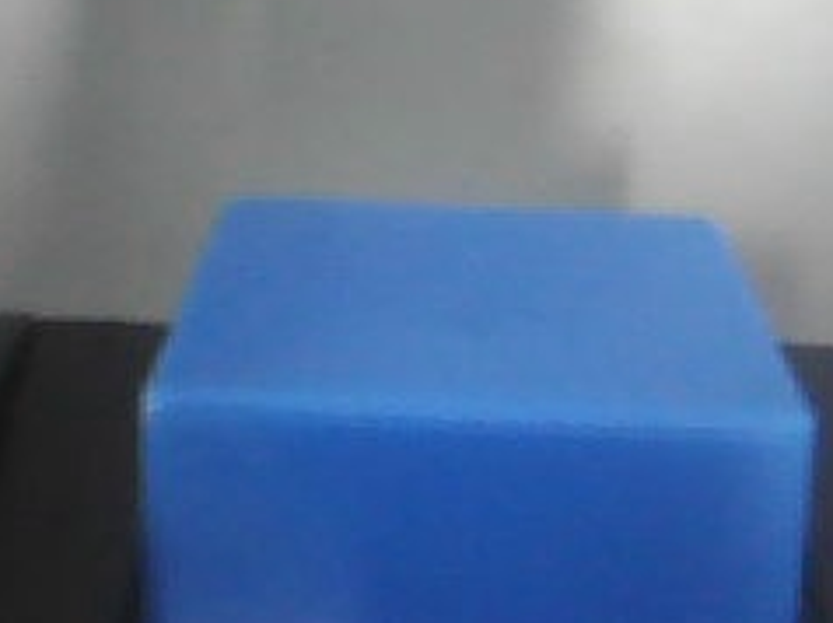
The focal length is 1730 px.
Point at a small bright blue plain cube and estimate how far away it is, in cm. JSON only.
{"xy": [481, 456], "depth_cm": 8.8}
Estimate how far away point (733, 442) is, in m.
0.09
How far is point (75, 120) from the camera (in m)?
0.15
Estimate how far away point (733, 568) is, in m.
0.09
